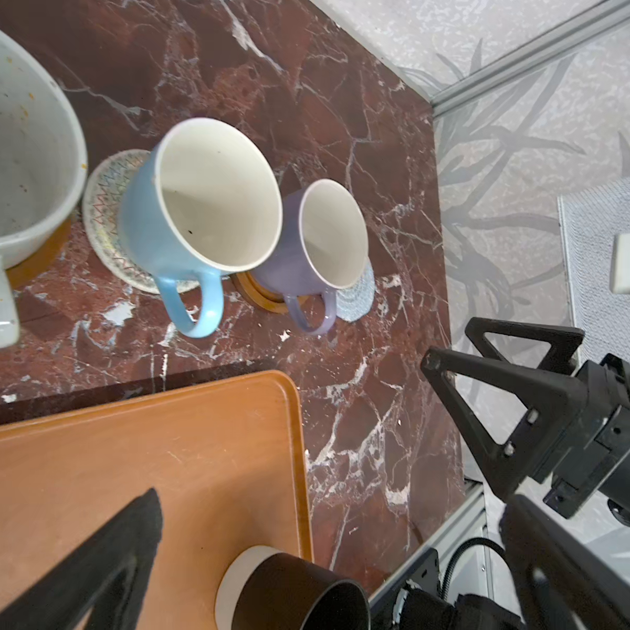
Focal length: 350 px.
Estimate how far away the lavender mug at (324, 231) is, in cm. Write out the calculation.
Physical span ≈ 11.8 cm
Edge pixels: (288, 311), (345, 188)
Span in pixels = sqrt((345 - 288)^2 + (311 - 188)^2) = 136 px
Depth = focal length * physical span / span in pixels = 350 * 11.8 / 136 = 30.4 cm
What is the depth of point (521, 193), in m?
0.655
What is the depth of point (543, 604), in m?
0.080
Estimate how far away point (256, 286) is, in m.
0.343
